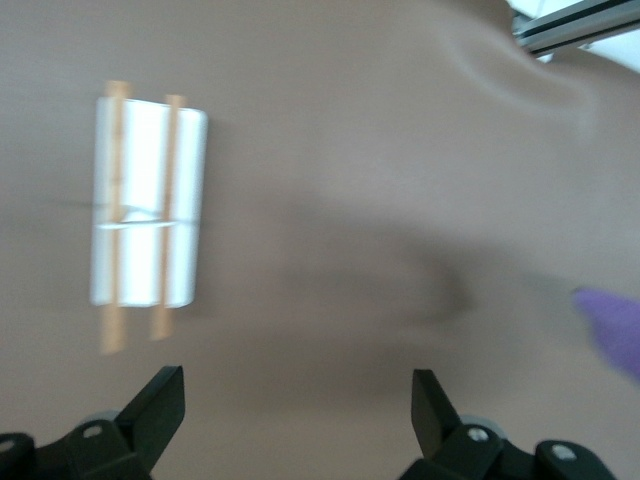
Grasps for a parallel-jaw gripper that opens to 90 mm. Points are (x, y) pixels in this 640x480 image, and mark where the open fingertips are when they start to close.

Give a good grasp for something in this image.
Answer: [[143, 220], [186, 223]]

